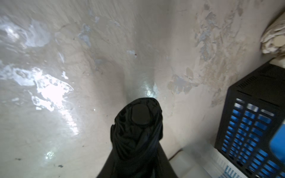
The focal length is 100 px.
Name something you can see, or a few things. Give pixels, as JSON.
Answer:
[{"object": "umbrella", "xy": [138, 117]}]

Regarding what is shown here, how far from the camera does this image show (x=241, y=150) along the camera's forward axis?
271mm

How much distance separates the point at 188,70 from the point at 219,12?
8.5 cm

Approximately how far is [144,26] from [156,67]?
4.8 centimetres

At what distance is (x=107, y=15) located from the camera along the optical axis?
0.300 ft

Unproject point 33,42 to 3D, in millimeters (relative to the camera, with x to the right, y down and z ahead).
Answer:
(-83, -33, 79)

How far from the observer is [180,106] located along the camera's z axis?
0.626ft

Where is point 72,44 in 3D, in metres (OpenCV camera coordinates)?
(-0.058, -0.035, 0.089)

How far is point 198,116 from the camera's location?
23.2 cm

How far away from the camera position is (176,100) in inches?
7.04

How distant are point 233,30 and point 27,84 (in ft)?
0.93

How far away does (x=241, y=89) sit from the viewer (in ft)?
0.72

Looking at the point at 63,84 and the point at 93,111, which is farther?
the point at 93,111

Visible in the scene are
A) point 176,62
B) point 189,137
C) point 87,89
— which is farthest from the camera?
point 189,137

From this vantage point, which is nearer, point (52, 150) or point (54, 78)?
point (54, 78)

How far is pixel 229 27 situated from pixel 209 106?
0.15m

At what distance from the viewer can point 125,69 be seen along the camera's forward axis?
4.62 inches

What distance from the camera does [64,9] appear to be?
7.9 centimetres
